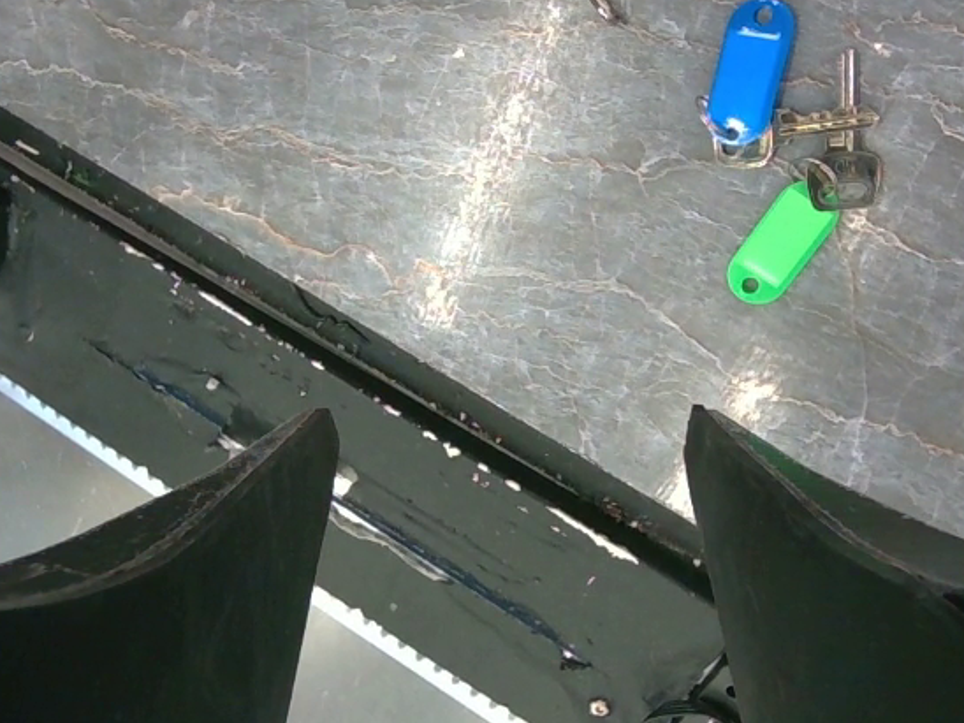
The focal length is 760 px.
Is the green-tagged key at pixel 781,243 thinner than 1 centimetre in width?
no
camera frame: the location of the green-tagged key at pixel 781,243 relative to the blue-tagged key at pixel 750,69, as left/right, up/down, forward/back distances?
1.5 centimetres right; 5.7 centimetres down; 1.3 centimetres forward
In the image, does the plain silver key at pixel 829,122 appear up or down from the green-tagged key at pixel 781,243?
up
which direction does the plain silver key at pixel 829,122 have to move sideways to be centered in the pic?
left
